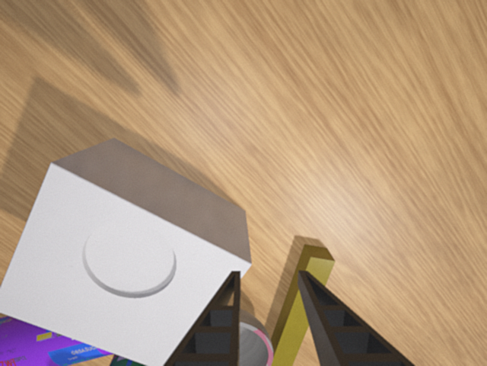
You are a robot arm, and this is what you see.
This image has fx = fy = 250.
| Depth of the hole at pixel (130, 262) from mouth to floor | 0.4cm |
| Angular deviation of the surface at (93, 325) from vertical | 90° |
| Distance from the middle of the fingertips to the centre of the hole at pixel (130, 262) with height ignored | 7.9cm |
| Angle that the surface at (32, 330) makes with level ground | 57° |
